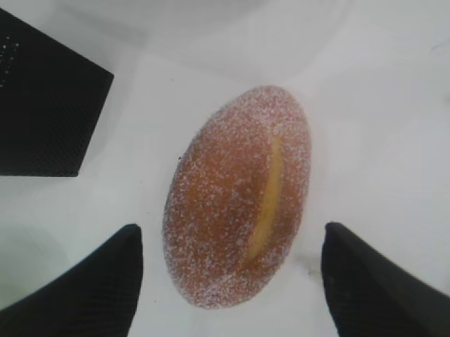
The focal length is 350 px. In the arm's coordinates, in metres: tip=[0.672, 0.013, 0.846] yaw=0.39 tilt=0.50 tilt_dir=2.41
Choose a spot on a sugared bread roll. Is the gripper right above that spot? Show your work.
Sugared bread roll: pixel (233, 210)
Spot straight below the gripper: (243, 238)
Gap right in the picture ~ -0.003 m
Gap up in the picture ~ 0.011 m
Picture right, in the arm's axes = (cos(yaw), sin(yaw)) = (cos(0.39), sin(0.39)) = (0.925, 0.380)
Picture up, in the arm's axes = (-sin(yaw), cos(yaw)) = (-0.380, 0.925)
Move = gap right * picture right + gap up * picture up = -0.003 * (0.925, 0.380) + 0.011 * (-0.380, 0.925) = (-0.007, 0.009) m
Target = tip + move = (0.672, 0.013) + (-0.007, 0.009) = (0.665, 0.022) m
Length of the move = sqrt((-0.007)**2 + 0.009**2) = 0.011 m
Lined up (within 0.02 m)? 0.011 < 0.02, so yes
